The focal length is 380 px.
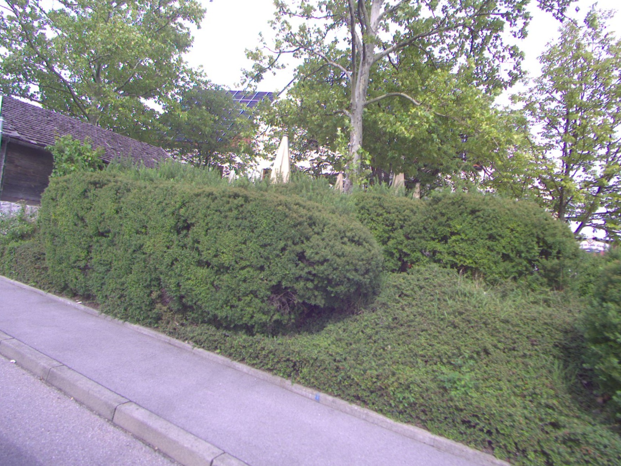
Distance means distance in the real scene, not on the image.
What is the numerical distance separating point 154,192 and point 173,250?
2.78 feet

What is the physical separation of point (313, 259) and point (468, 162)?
2582mm

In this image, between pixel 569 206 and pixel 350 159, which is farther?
pixel 569 206

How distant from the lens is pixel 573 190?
9643mm

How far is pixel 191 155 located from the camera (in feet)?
80.7

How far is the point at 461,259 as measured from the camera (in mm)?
4612

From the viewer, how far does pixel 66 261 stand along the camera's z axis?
5.58m

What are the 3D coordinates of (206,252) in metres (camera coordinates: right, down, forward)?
(-1.10, 0.20, 4.13)

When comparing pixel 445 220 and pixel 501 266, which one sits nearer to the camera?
pixel 501 266

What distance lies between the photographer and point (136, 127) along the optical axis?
57.1ft

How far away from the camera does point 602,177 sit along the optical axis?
11.2 meters

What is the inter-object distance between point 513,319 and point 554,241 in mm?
1324

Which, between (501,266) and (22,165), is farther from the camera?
(22,165)

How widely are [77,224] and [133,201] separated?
3.83ft

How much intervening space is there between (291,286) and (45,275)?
4558 millimetres

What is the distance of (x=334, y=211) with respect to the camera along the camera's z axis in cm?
405

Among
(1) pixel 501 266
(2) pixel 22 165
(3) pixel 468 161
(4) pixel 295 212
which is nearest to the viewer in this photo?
(4) pixel 295 212

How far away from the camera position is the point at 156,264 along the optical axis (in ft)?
14.7

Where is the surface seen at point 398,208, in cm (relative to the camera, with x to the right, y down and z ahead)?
(124, -33, 533)

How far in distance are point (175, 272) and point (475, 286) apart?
3.29 meters

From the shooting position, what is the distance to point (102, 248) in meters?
5.14

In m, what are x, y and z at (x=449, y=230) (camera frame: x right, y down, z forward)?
(1.73, -0.03, 4.69)

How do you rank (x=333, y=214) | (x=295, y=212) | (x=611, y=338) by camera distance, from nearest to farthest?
(x=611, y=338), (x=295, y=212), (x=333, y=214)
